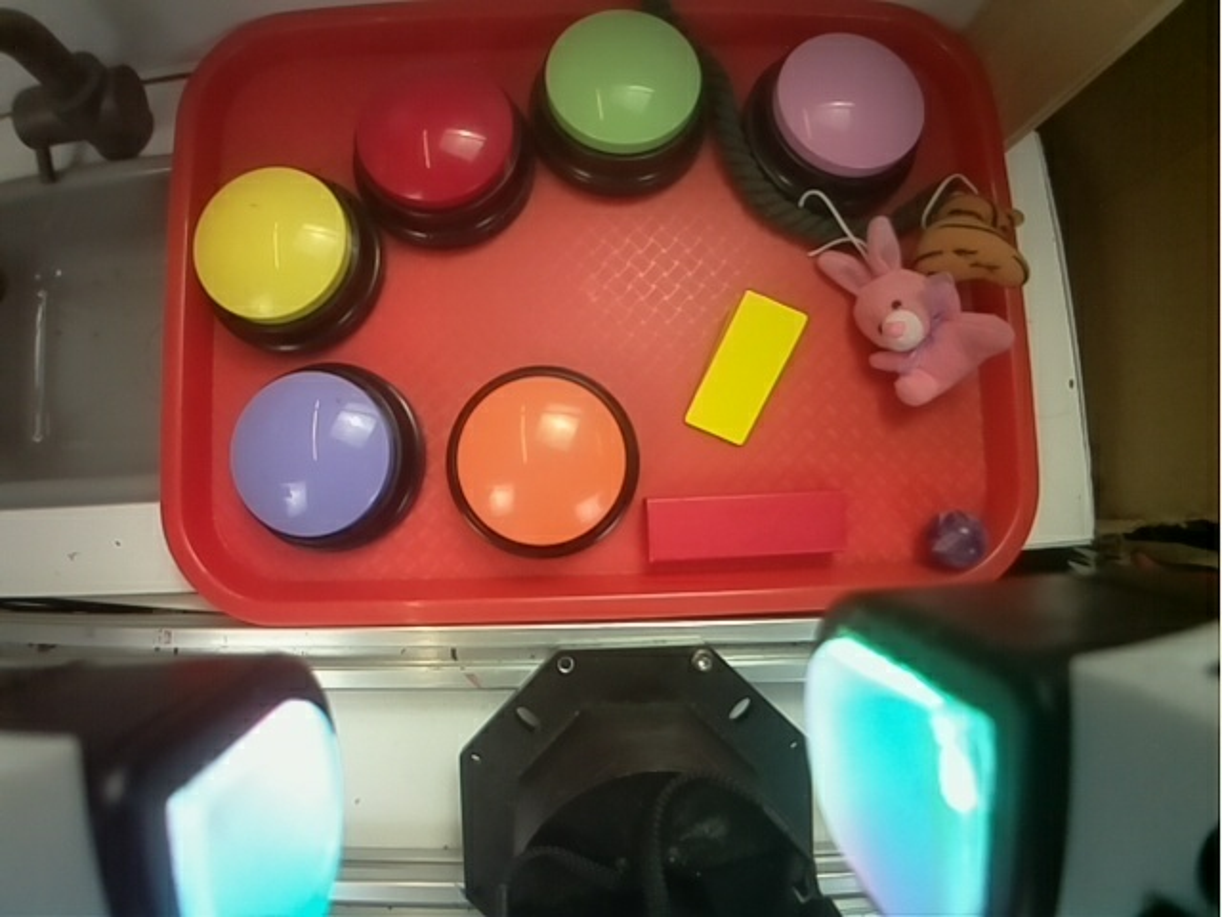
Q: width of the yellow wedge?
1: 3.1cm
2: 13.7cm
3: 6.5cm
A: 1
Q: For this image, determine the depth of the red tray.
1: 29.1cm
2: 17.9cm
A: 1
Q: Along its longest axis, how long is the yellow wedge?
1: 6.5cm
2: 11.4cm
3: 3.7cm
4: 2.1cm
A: 1
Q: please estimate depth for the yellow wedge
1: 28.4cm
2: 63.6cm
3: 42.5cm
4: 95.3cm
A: 1
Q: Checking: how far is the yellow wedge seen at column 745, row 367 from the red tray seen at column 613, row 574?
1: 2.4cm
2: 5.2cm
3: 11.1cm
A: 3
